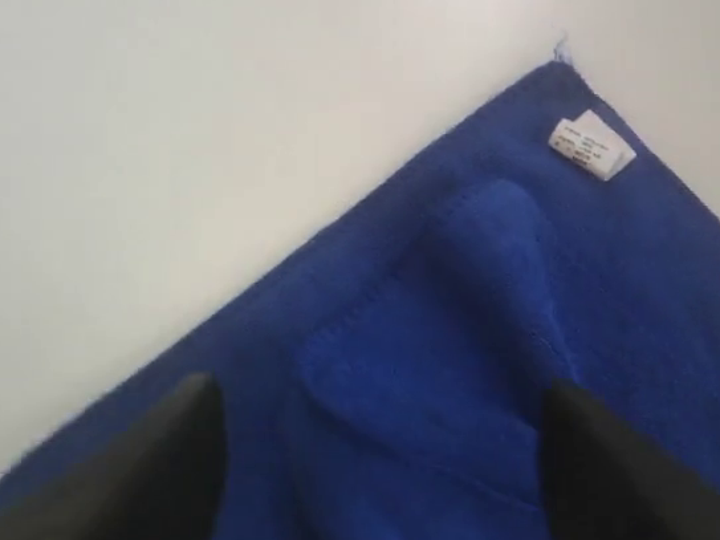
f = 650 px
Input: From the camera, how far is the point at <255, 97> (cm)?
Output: 27.3 centimeters.
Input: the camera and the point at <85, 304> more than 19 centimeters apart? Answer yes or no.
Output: Yes.
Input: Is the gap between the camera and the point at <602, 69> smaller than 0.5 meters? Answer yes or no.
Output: Yes.
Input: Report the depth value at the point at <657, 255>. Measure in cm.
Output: 23.5 centimeters.
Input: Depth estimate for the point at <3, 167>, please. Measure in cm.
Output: 28.3 centimeters.
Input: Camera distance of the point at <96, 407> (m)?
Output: 0.246 meters.
